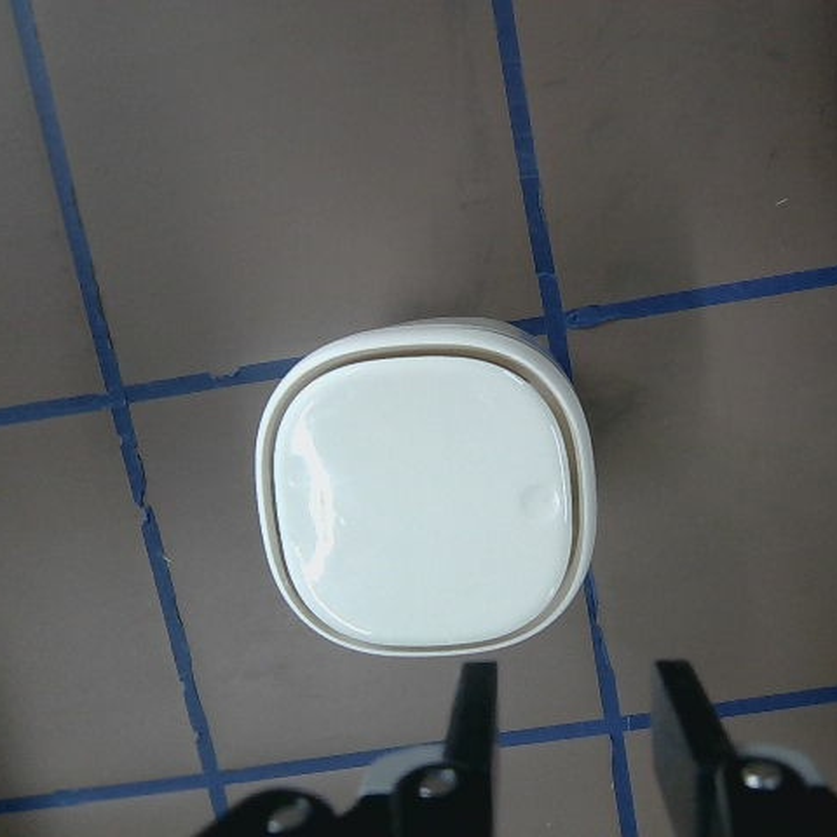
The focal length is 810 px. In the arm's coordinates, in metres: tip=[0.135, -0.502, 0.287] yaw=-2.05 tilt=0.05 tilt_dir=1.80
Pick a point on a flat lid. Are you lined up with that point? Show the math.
Flat lid: at (426, 517)
Going straight down, the gripper lands at: (562, 523)
Offset right in the picture ~ -0.052 m
Offset up in the picture ~ 0.002 m
Picture right, in the arm's axes = (cos(yaw), sin(yaw)) = (cos(-2.05), sin(-2.05)) = (-0.461, -0.887)
Picture up, in the arm's axes = (-sin(yaw), cos(yaw)) = (0.887, -0.461)
Move = offset right * picture right + offset up * picture up = -0.052 * (-0.461, -0.887) + 0.002 * (0.887, -0.461) = (0.026, 0.045) m
Target = tip + move = (0.135, -0.502) + (0.026, 0.045) = (0.161, -0.457) m
Length of the move = sqrt(0.026**2 + 0.045**2) = 0.052 m
Lined up (within 0.02 m)? 0.052 >= 0.02, so no
